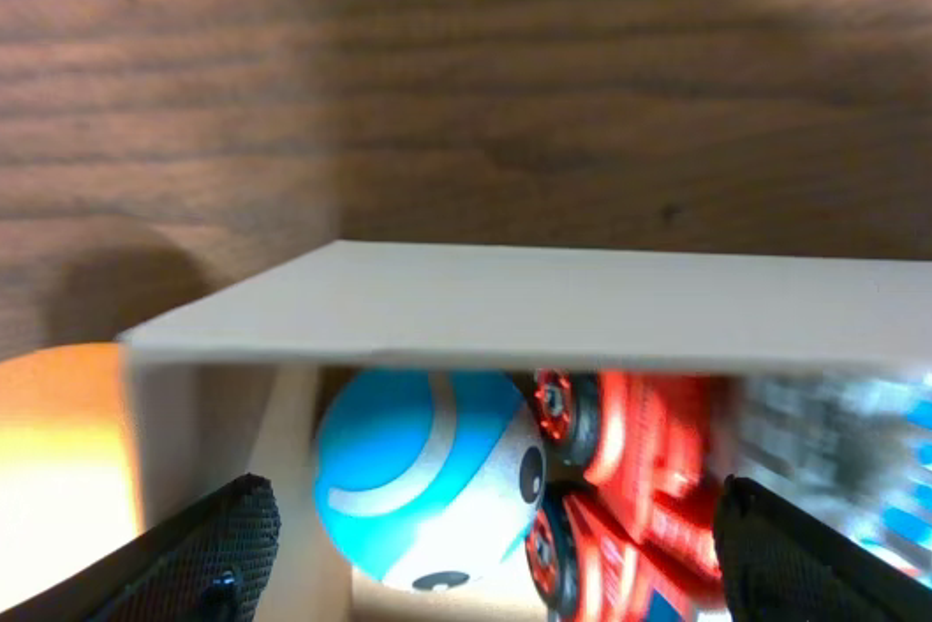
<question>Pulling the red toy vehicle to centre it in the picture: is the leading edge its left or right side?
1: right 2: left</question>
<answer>2</answer>
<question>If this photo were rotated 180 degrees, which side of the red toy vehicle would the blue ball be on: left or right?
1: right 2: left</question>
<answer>1</answer>
